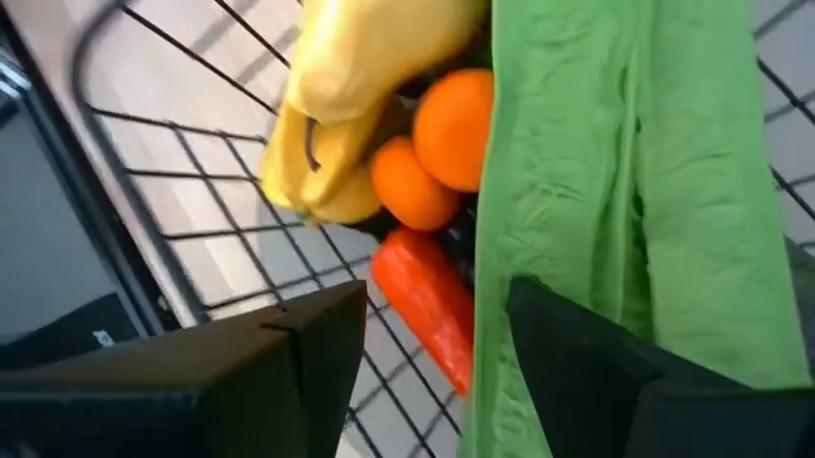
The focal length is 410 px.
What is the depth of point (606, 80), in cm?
10.0
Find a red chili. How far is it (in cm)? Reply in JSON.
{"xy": [427, 305], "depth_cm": 19.6}
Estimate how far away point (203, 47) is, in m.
0.281
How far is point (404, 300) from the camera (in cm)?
20.0
